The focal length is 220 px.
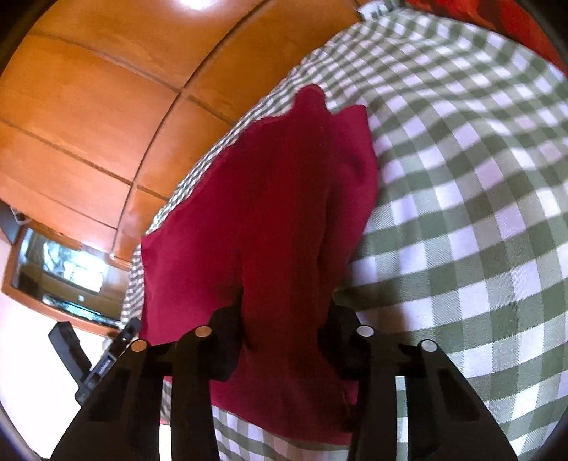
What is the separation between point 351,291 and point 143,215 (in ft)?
2.93

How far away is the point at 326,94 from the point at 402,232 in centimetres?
19.0

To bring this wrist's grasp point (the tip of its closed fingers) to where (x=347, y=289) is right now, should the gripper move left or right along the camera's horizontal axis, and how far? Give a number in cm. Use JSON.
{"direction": "right", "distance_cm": 3.4}

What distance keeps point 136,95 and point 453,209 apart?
2.010 feet

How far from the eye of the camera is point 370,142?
13.6cm

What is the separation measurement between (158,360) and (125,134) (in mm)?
641

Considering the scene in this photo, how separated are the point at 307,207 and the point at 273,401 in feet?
0.34

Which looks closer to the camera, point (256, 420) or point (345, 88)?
point (256, 420)

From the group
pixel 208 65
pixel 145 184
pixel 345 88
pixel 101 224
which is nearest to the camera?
pixel 345 88

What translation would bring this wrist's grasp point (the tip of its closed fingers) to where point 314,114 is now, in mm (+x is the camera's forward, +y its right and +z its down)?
(11, 19, -128)

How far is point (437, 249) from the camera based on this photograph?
0.09 metres

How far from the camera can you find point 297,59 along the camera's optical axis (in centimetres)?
33.2

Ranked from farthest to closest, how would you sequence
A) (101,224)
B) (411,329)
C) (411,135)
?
(101,224) → (411,135) → (411,329)

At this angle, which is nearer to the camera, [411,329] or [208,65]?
[411,329]

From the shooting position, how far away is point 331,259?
0.387 ft

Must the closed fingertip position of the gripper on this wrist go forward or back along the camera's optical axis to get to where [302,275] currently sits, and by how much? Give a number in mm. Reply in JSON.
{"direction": "back", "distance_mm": 26}

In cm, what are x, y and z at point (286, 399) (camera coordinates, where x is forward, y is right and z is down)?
(8.6, 0.0, 7.5)

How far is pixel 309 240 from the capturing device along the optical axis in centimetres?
11.0

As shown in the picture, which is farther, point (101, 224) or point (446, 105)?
point (101, 224)

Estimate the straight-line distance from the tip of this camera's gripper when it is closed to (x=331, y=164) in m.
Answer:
0.09

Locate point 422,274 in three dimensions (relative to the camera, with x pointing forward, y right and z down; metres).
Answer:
(0.093, 0.067, 0.016)

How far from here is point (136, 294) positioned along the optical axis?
2.047 feet

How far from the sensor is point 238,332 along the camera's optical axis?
3.60 inches

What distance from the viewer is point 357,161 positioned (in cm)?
13.4

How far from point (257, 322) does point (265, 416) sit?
56 mm

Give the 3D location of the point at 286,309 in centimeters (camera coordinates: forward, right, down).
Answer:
(9.8, 0.0, 3.1)

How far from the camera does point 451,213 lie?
0.09 metres
